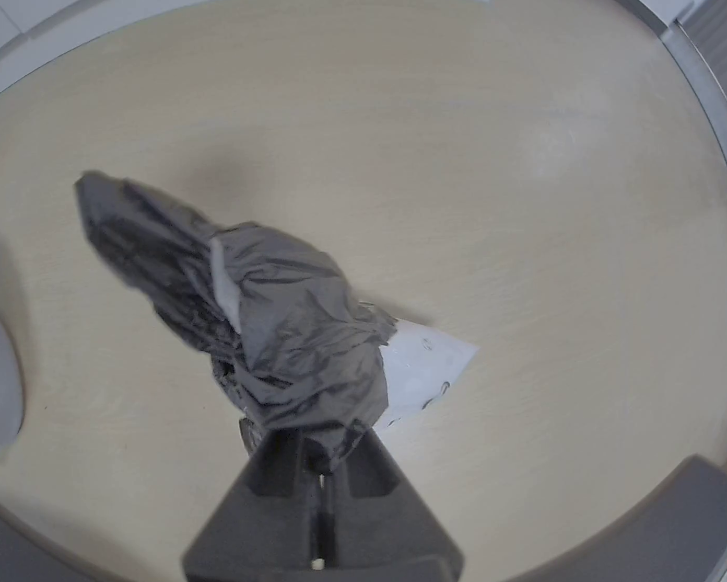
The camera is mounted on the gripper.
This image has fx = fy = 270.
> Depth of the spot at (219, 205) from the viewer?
about 215 millimeters
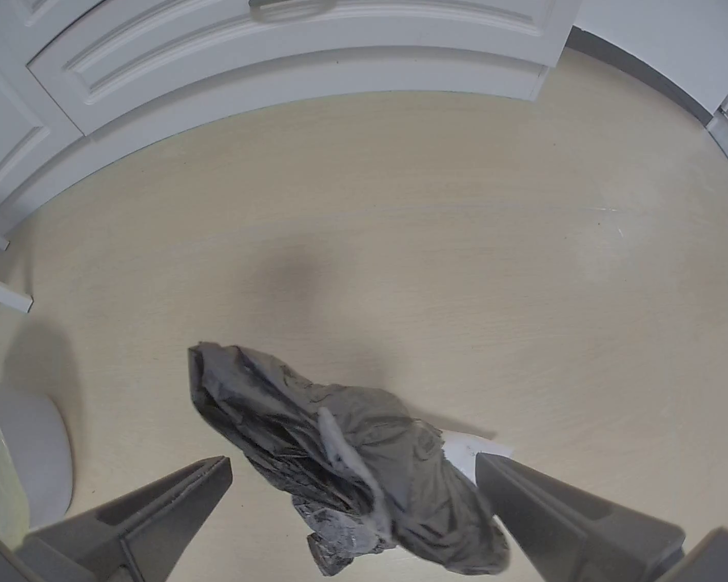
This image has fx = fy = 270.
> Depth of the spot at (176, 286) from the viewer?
about 253 millimeters
